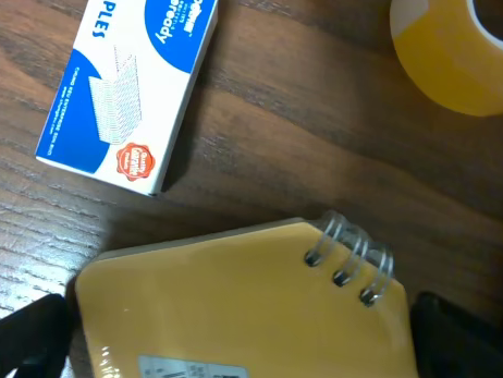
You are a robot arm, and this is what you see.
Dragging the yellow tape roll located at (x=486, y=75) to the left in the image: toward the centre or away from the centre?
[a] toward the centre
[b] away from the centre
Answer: a
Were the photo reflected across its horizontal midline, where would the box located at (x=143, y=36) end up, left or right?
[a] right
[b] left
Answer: b
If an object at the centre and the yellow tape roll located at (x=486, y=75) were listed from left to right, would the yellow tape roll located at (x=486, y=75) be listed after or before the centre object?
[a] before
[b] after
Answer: b
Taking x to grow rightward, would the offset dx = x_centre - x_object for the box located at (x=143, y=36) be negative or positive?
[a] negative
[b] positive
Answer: b
